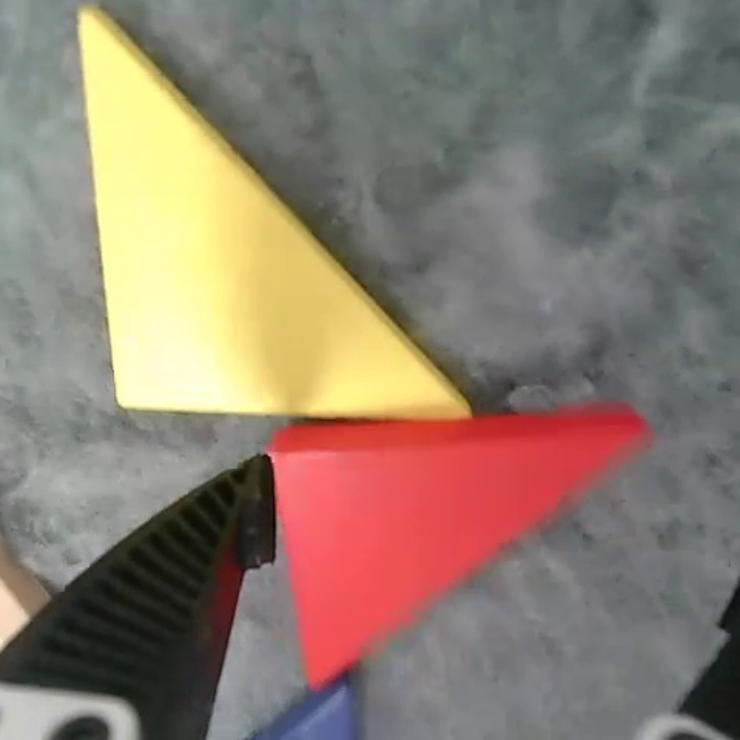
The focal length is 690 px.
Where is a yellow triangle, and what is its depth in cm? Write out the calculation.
Location: (238, 316)
Opposite edges: (113, 362), (282, 204)
Span in the image = √((282 − 113)² + (362 − 204)²) = 231 px
Real span ≈ 4.6 cm
Depth = focal length × real span / span in the image = 690 × 4.6 / 231 = 13.7 cm
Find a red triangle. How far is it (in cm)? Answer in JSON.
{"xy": [392, 507], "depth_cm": 14.4}
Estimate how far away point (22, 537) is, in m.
0.16
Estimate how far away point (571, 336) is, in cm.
13.6
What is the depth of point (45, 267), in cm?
13.6
